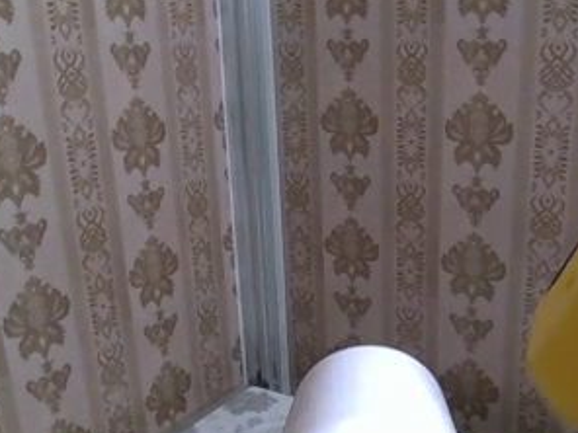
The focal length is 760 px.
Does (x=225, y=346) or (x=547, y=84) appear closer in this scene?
(x=547, y=84)

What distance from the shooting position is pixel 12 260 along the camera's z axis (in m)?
0.645

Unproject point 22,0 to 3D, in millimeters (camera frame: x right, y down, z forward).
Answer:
(-207, -167, 637)

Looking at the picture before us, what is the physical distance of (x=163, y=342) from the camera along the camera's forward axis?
31.50 inches

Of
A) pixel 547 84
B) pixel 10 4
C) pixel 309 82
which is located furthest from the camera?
pixel 309 82

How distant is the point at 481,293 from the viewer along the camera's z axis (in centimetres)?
75.1

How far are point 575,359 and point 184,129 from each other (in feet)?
2.268

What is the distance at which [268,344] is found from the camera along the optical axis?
0.905m

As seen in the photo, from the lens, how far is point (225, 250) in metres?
0.869

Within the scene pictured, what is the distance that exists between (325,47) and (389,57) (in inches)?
2.92

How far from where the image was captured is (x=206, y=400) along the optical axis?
862 mm

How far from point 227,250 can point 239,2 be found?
0.865 ft

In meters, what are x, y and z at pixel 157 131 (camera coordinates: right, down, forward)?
(-0.126, -0.080, 0.767)

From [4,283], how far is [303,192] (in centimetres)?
33.8

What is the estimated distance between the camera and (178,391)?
2.700 ft

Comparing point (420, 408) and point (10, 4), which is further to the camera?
point (10, 4)

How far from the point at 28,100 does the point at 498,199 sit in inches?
16.67

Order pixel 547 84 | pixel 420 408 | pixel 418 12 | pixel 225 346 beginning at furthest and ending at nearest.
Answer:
pixel 225 346
pixel 418 12
pixel 547 84
pixel 420 408

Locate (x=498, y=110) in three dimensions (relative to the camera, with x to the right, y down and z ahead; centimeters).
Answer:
(19.4, -9.8, 70.4)

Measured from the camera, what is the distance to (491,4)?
690 mm

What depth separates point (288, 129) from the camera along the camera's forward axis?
0.846 meters

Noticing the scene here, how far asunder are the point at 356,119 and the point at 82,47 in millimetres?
271

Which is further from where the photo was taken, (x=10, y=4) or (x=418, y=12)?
(x=418, y=12)
